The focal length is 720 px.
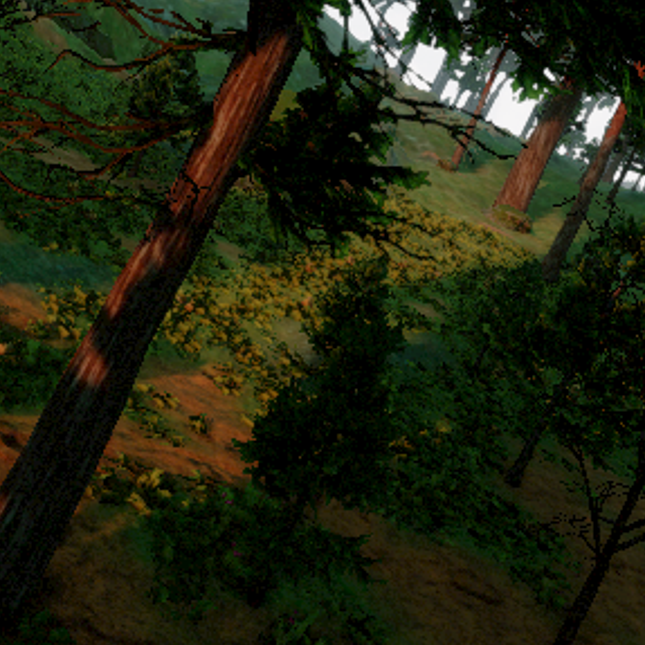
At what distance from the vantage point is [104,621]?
24.4ft

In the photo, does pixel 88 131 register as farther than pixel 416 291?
Yes

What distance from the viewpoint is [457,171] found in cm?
5299

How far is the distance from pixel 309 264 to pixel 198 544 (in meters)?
15.1

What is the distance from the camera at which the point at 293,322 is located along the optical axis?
1887cm

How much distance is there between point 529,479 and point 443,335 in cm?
608

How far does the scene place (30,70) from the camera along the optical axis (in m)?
30.9

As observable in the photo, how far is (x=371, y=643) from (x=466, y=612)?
230 cm

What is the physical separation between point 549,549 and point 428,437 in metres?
3.78

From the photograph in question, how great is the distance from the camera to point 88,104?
3226cm

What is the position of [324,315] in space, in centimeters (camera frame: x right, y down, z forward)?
(1, -24, 1474)

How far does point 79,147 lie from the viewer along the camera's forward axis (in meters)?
28.0

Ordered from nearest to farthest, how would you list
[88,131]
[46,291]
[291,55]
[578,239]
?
1. [291,55]
2. [46,291]
3. [88,131]
4. [578,239]

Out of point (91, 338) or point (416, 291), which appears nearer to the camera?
point (91, 338)

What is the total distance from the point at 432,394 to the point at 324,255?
9314 mm

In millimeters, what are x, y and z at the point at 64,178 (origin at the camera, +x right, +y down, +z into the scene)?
(-8094, -4578, 21640)

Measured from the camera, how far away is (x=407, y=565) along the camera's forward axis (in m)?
11.4

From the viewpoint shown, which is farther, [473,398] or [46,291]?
[473,398]

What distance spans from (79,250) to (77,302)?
2.07 meters

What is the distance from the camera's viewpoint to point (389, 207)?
117 ft

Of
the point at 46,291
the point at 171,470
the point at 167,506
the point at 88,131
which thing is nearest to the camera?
the point at 167,506

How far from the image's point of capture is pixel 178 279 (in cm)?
632

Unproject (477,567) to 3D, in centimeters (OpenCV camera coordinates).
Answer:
(240, 373, 1216)
